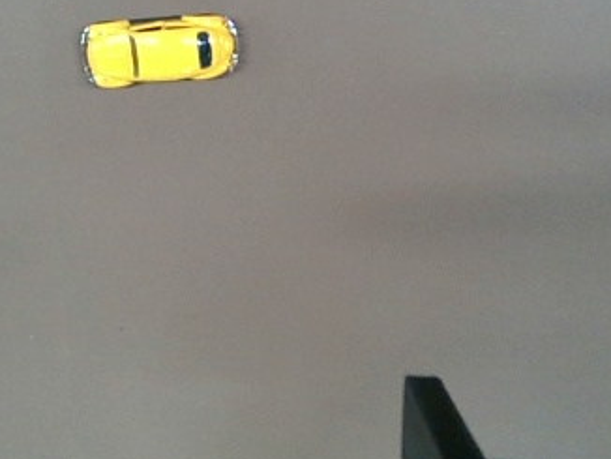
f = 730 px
<question>From the wrist cam's point of view, where is the yellow beetle car @ (195,45) relative to the gripper's aim, horizontally and vertically?
A. left 20 mm and down 77 mm
B. left 20 mm and up 77 mm</question>
<answer>B.</answer>
<question>Give the depth of the yellow beetle car @ (195,45) relative to the camera.
A. 758 mm
B. 506 mm
C. 1136 mm</question>
<answer>B.</answer>
